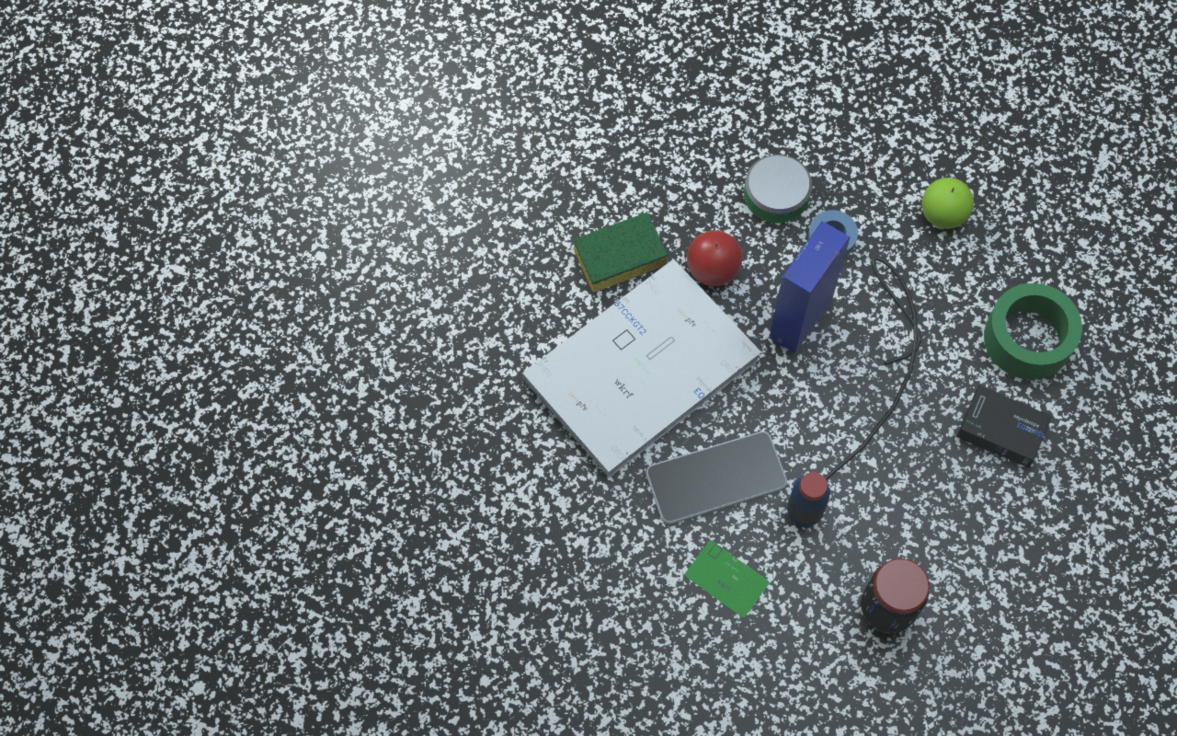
The camera is separated from the surface at [722, 236] by 2.00 meters.
The estimated depth of the box near [1004, 426] from the camera is 1.93 meters.
The distance from the camera to the bottle near [808, 500] is 1.85 meters.
From the box near [1004, 426] to the can near [777, 189] it is 0.41 meters.
The actual distance between the bottle near [808, 500] and the surface at [1023, 170] is close to 0.57 meters.
The estimated depth of the surface at [319, 585] from the camera is 1.90 meters.
The vector from the surface at [722, 236] to the surface at [1105, 87] has a length of 0.58 meters.
